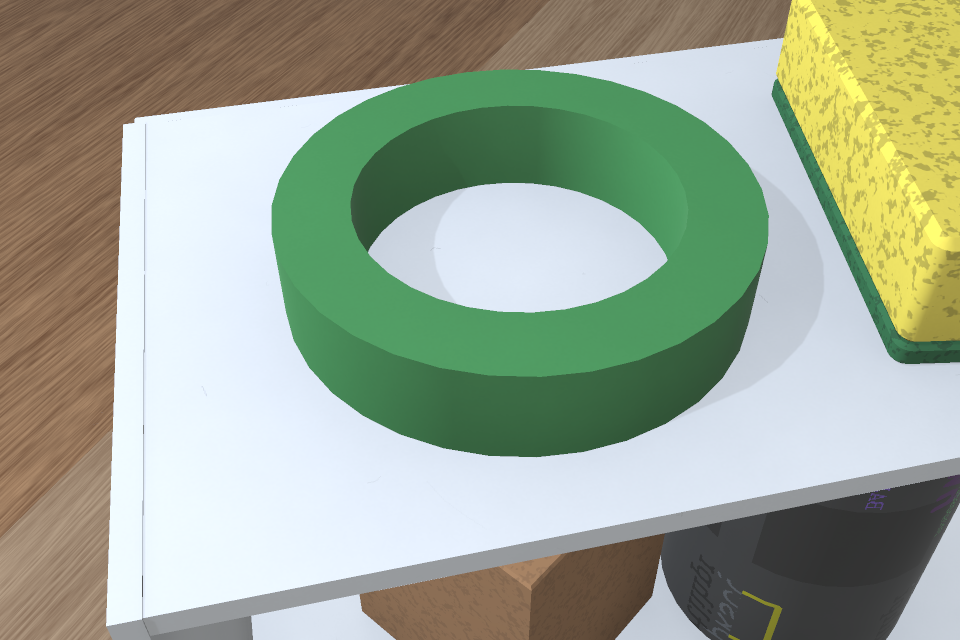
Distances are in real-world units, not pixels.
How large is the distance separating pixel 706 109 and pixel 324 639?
0.726 feet

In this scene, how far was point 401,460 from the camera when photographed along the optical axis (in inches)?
8.36

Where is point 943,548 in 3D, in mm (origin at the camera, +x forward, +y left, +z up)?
(394, -175, -86)

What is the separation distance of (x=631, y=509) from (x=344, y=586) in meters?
0.057

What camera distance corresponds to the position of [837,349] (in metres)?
0.235

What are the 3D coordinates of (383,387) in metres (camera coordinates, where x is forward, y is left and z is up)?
(0.210, 0.019, -0.014)

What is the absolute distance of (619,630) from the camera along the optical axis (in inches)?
14.38

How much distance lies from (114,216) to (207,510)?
56.35 inches

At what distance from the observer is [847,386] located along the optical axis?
0.226m

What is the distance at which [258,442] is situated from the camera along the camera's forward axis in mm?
216

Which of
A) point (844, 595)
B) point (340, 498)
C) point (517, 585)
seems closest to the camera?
point (340, 498)

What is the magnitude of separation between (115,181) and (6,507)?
0.608 meters

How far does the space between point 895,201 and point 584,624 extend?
16.8cm

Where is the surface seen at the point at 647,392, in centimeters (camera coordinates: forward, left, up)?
(20.8, -3.3, -1.4)

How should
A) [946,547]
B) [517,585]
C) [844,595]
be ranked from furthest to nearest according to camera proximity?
1. [946,547]
2. [844,595]
3. [517,585]

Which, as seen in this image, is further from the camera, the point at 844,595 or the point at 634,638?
the point at 634,638

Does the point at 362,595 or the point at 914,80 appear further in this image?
the point at 362,595

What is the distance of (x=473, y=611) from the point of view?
307mm

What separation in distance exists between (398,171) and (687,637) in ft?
0.676

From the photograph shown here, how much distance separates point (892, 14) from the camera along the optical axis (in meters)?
0.273

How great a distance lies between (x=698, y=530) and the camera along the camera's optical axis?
33.7 cm

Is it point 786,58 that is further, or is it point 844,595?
point 844,595

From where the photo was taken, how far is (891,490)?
0.281 meters
